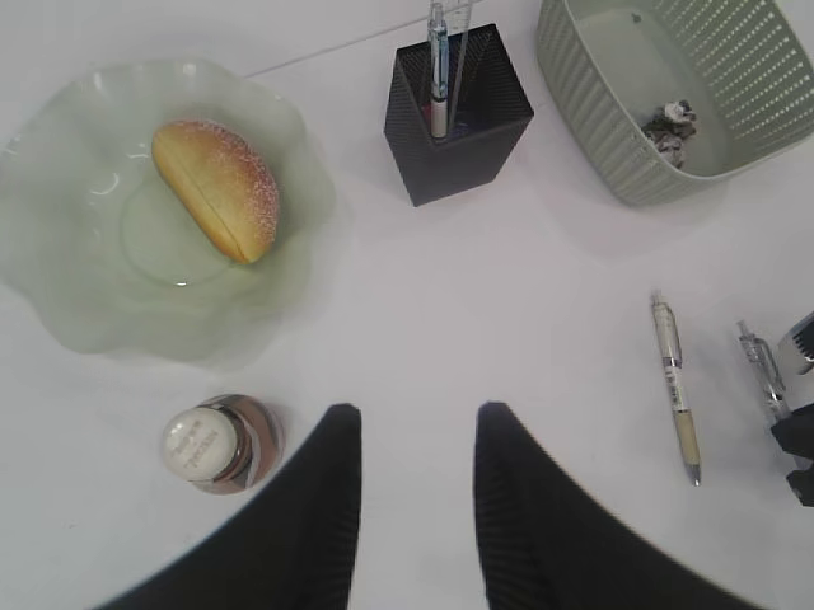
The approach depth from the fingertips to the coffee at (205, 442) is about 13.6 centimeters.
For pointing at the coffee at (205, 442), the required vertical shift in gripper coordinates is down.
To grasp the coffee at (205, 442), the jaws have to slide left.
